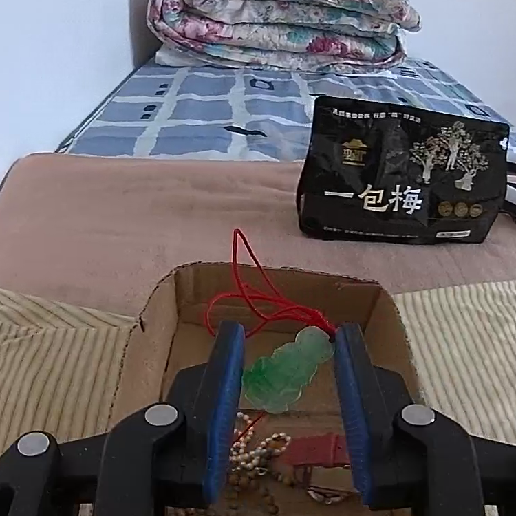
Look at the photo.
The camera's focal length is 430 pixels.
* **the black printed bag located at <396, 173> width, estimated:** 14.9 cm
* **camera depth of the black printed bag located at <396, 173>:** 44.1 cm
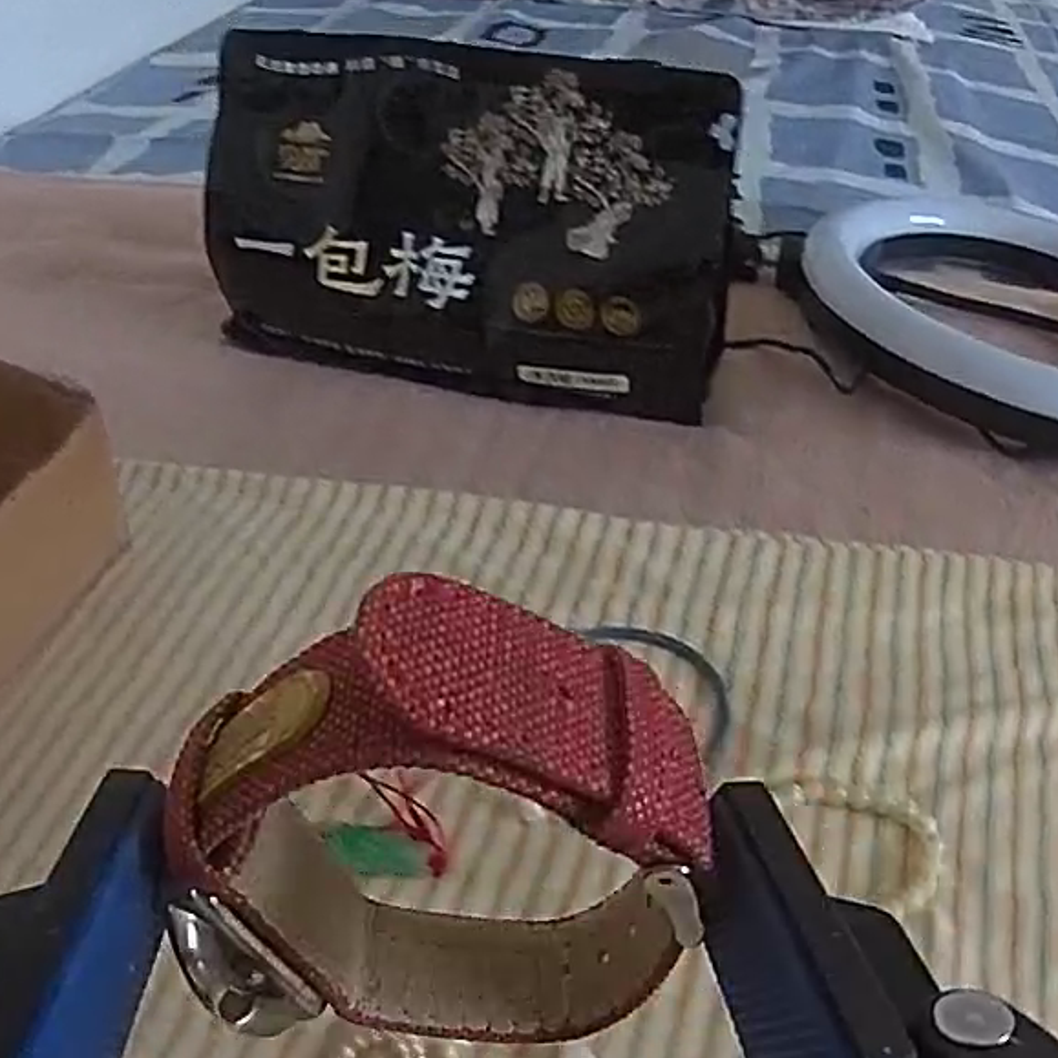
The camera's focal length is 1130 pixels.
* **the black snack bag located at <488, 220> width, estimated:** 14.9 cm
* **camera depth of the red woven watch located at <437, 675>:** 9.6 cm
